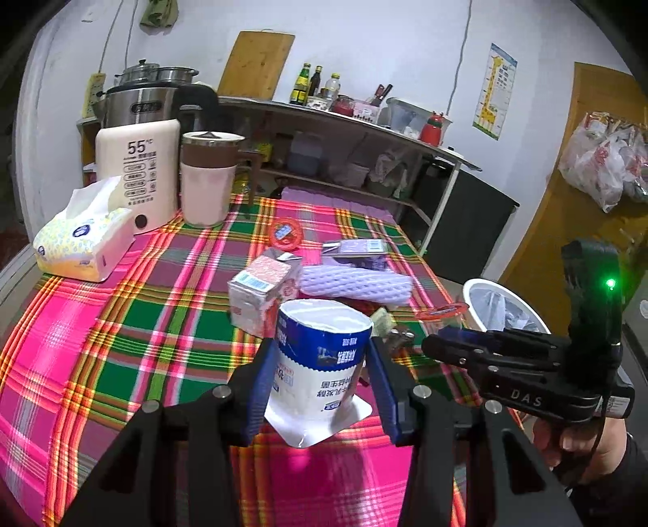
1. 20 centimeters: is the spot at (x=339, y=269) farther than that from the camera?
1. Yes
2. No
1. Yes
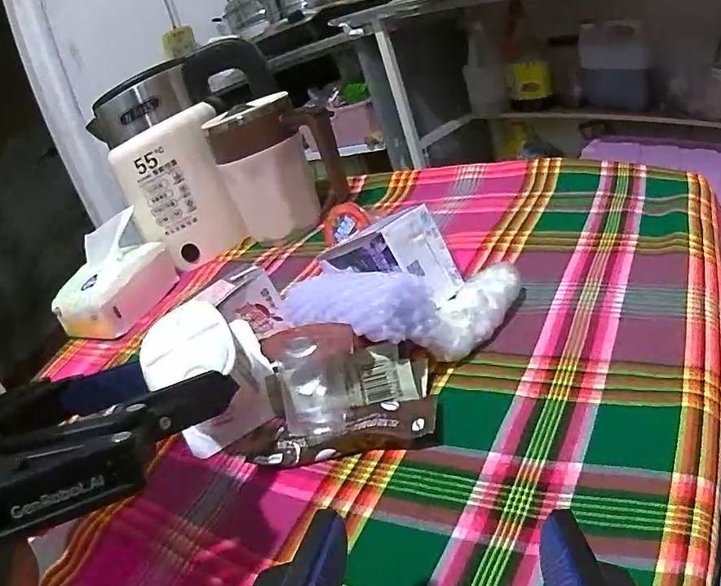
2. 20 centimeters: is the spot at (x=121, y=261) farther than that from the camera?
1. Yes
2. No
1. Yes
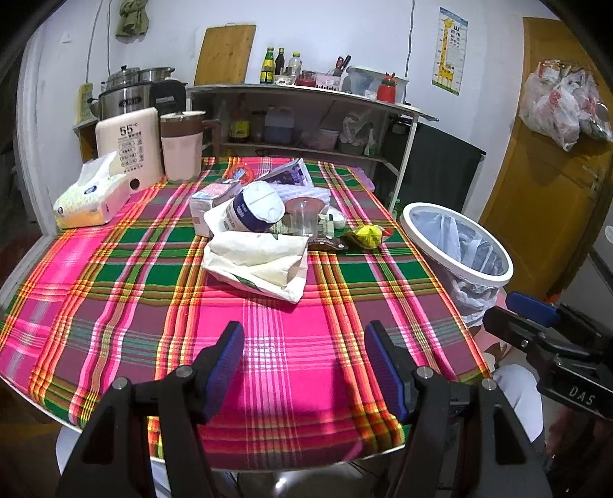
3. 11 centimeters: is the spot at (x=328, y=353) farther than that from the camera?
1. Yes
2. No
1. Yes
